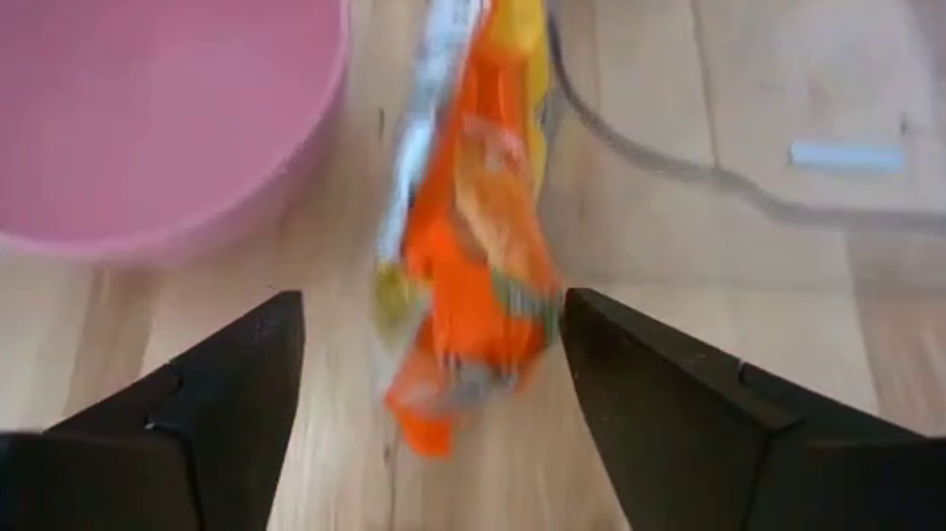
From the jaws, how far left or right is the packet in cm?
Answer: right 0.7cm
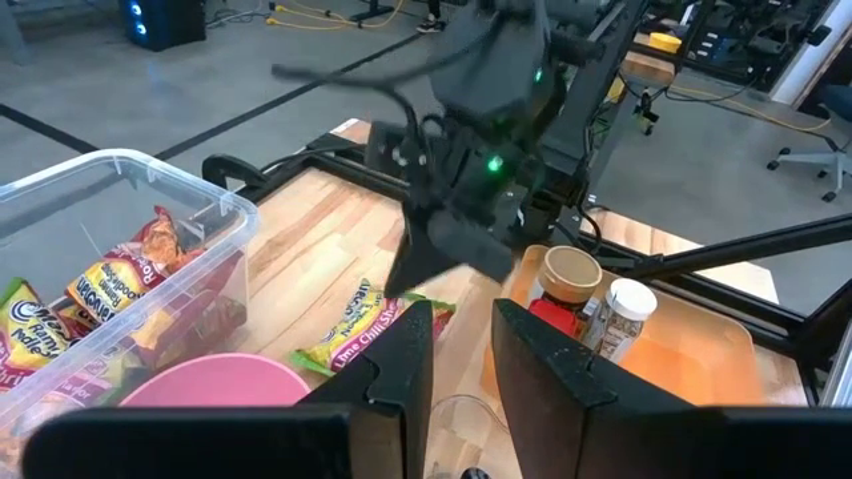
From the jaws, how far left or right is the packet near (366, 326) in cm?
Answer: left 7.5cm
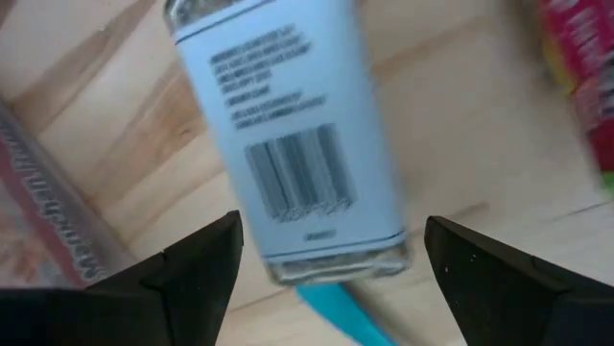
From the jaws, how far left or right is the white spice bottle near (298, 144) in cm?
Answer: left 1.3cm
